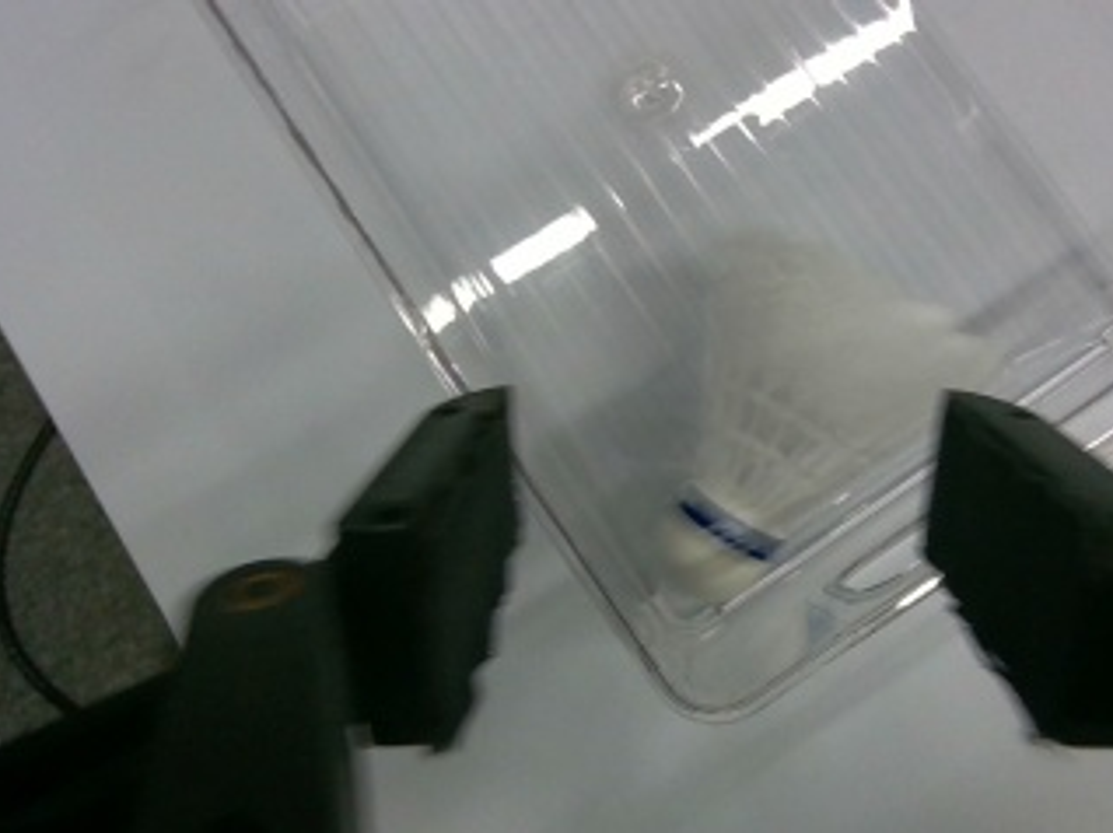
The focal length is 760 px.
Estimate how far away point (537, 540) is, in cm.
19.3
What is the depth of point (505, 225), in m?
0.200
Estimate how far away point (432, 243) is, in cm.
19.9
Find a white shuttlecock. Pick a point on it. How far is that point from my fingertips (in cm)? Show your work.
Where the fingertips would meet: at (719, 471), depth ≈ 11.4 cm
White shuttlecock: at (831, 355), depth ≈ 19.5 cm
Ahead = object depth − fingertip depth = 19.5 − 11.4 = 8.1 cm
Right of the fingertips ≈ 3.6 cm
Down from the fingertips ≈ -2.4 cm
Distance = √(ahead² + right² + down²) = √(8.1² + 3.6² + (-2.4)²) = 9.2 cm
